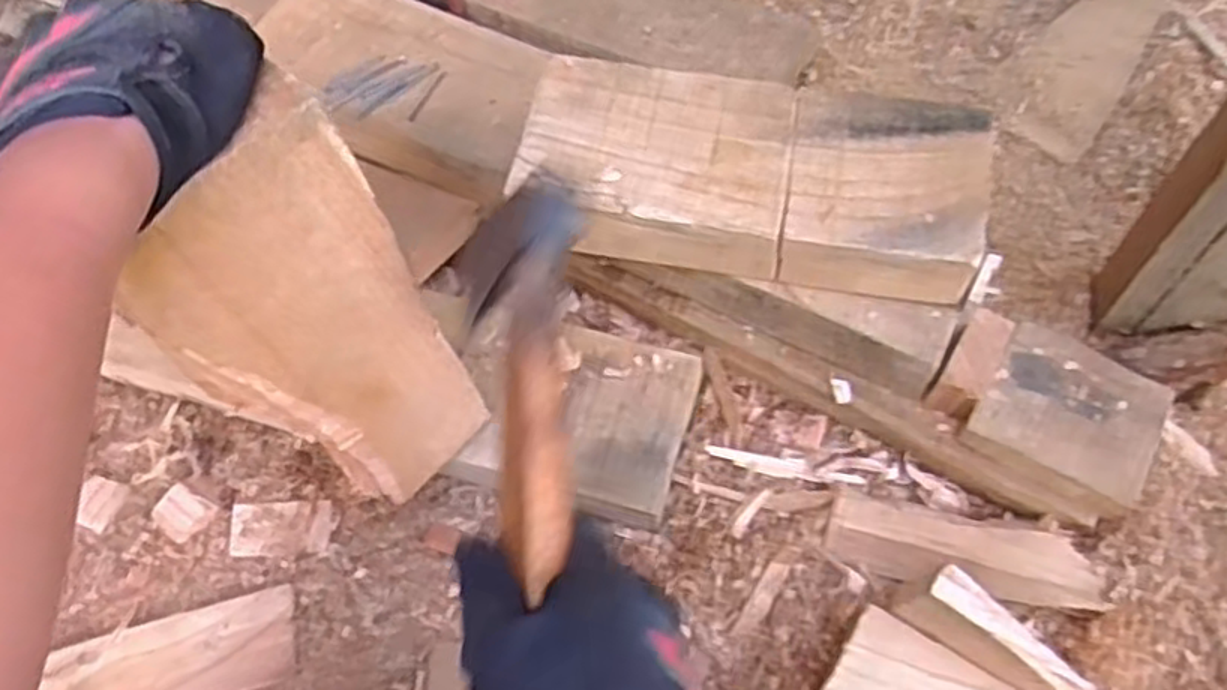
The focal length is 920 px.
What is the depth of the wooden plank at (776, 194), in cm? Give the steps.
Opposite edges: (515, 151), (989, 209)
Real size ≈ 30.9 cm
Size in the image = √((989 − 515)² + (209 − 151)²) = 478 px
Distance from the camera = focal length × real size ÷ size in the image = 920 × 30.9 ÷ 478 = 59.5 cm
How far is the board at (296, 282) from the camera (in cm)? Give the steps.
Opposite edges: (170, 201), (480, 427)
Real size ≈ 20.4 cm
Size in the image = √((480 − 170)² + (427 − 201)²) = 384 px
Distance from the camera = focal length × real size ÷ size in the image = 920 × 20.4 ÷ 384 = 48.9 cm
